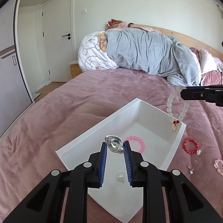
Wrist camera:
Question: What is the depth value of the white bin @ x=179, y=137 in cm? Leave out the unit.
Answer: 21.5

Question: The point at x=156, y=165 — depth in cm? Leave out the unit.
Answer: 25.6

Question: Along the viewing direction, how far away is the point at x=75, y=150 in cm? Leave out the unit.
Answer: 20.4

Question: The point at x=65, y=143 to the white bin @ x=179, y=137, how far in cm? Leave out the unit.
Answer: 32.2

Question: What's the distance to the point at x=54, y=77 from the camera position in cm? Leave out the unit.
Answer: 208.8

Question: Tell me by how much the point at x=39, y=64 is farther from the camera than the point at x=65, y=143. Use cm. Leave out the unit.
Answer: 142.8

Question: I'd like the distance from the camera to the point at x=195, y=88. Use cm. Leave out the unit.
Answer: 12.2

